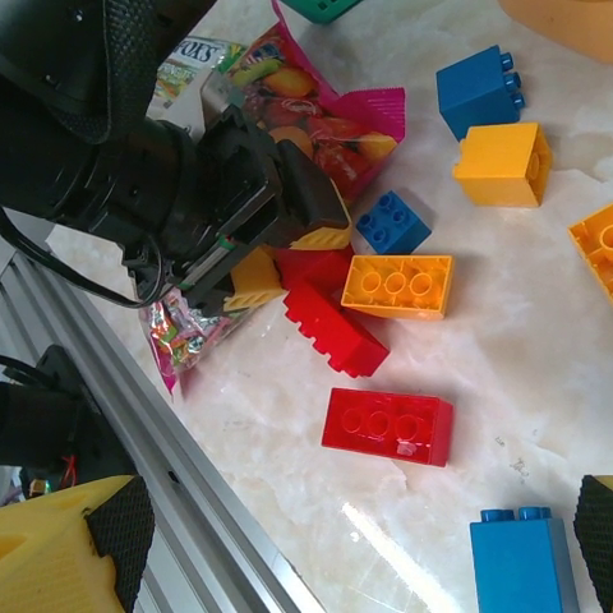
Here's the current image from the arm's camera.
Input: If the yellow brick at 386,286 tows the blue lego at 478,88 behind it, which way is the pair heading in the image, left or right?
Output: Left
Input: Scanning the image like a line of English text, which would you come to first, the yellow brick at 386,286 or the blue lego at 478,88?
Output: The yellow brick
